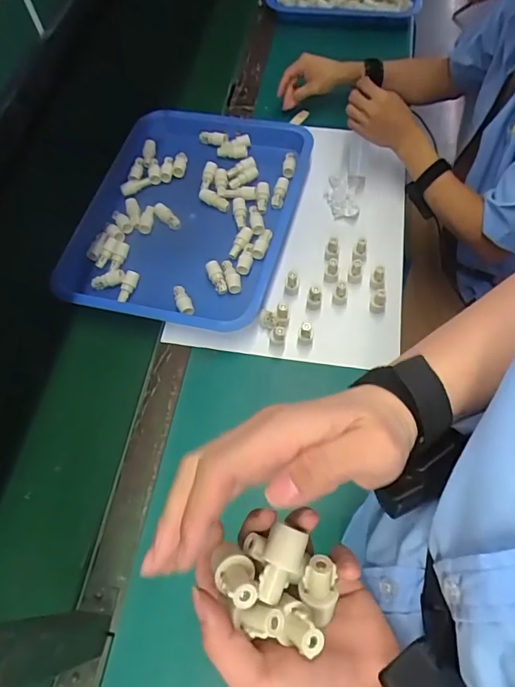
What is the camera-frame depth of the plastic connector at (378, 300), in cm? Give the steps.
Edge pixels: (379, 289), (376, 314)
Actual size parallel to the image plane ≈ 3.7 cm
Apparent size = √((379 - 376)² + (314 - 289)²) = 25 px
Focal length ≈ 470 px
Distance = focal length × actual size / apparent size = 470 × 3.7 / 25 = 69.6 cm
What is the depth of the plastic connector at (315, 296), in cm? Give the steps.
Edge pixels: (315, 286), (313, 310)
Actual size parallel to the image plane ≈ 3.7 cm
Apparent size = √((315 - 313)² + (310 - 286)²) = 24 px
Distance = focal length × actual size / apparent size = 470 × 3.7 / 24 = 72.5 cm
